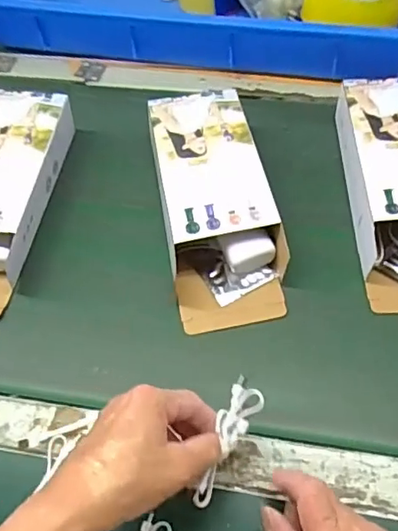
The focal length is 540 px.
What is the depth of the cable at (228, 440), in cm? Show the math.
Opposite edges: (257, 389), (193, 503)
Physical span: about 9.0 cm
Apparent span = sqrt((257 - 193)^2 + (503 - 389)^2) = 131 px
Distance from the camera = focal length * physical span / apparent span = 540 * 9.0 / 131 = 37.1 cm
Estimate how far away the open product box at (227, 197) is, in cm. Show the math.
Opposite edges: (202, 92), (240, 326)
Physical span: about 23.5 cm
Apparent span = sqrt((240 - 202)^2 + (326 - 92)^2) = 237 px
Distance from the camera = focal length * physical span / apparent span = 540 * 23.5 / 237 = 53.5 cm
